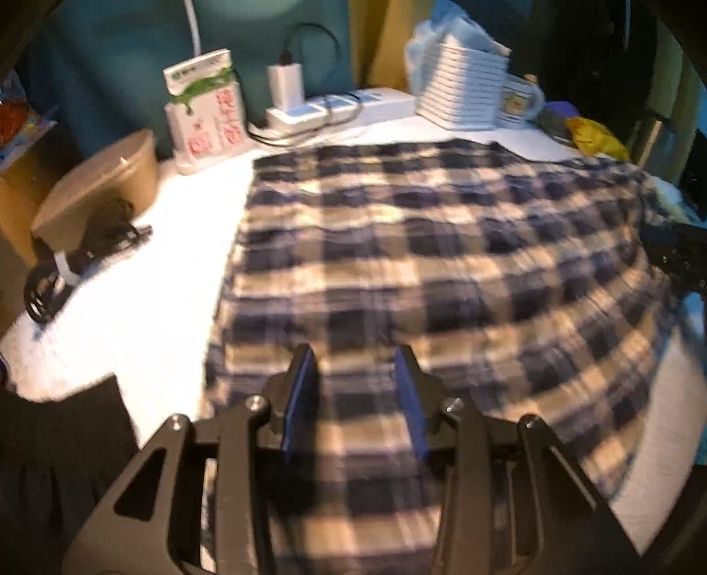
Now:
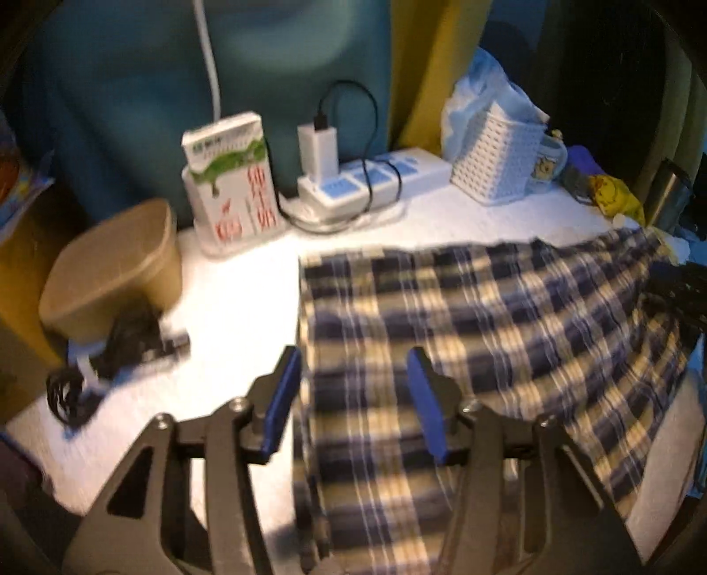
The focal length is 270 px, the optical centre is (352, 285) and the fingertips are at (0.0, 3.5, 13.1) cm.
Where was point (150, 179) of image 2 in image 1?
[138, 114]
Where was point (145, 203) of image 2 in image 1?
[131, 134]
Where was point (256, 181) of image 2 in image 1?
[224, 101]
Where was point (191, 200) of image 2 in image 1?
[171, 129]
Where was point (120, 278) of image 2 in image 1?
[100, 179]
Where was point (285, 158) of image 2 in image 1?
[256, 93]
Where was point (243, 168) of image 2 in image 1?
[213, 90]
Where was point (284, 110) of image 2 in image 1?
[255, 51]
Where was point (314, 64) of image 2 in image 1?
[279, 10]
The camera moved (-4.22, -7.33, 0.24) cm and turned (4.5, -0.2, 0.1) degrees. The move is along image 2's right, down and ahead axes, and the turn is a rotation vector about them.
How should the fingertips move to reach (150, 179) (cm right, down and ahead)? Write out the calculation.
In image 1: (138, 114)
Lens distortion: too large to triangulate
Depth by eye ≈ 20.6 cm
Right of the camera ≈ -20.9 cm
Down from the camera ≈ -11.0 cm
From the fingertips = (right, down, depth) − fingertips = (-20.9, -11.0, 20.6) − (0.0, 3.5, 13.1) = (-20.9, -14.5, 7.5) cm
Between the fingers? no
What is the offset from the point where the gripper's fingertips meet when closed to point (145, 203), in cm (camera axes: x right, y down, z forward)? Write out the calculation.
In image 1: (131, 134)
Lens distortion: too large to triangulate
Depth by eye ≈ 20.4 cm
Right of the camera ≈ -20.9 cm
Down from the camera ≈ -8.3 cm
From the fingertips = (right, down, depth) − fingertips = (-20.9, -8.3, 20.4) − (0.0, 3.5, 13.1) = (-20.9, -11.8, 7.3) cm
Between the fingers? no
